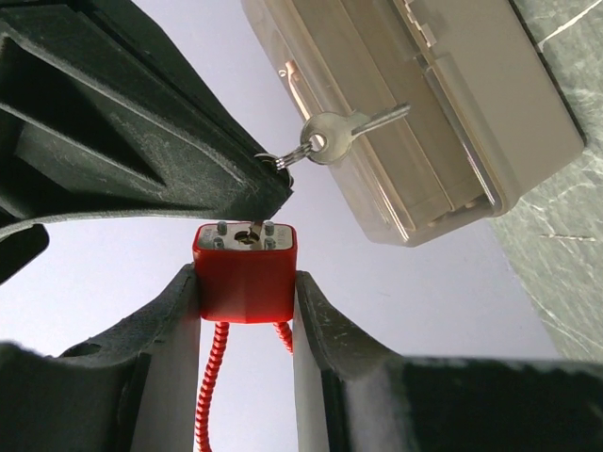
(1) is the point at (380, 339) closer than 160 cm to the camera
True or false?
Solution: True
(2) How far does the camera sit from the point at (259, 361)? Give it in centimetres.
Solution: 71.0 cm
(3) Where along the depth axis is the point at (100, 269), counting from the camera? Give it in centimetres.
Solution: 68.1 cm
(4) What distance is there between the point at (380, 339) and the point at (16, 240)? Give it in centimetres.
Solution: 62.9 cm
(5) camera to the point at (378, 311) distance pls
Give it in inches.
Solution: 28.3 in
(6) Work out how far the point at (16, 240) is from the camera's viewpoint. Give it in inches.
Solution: 7.3 in
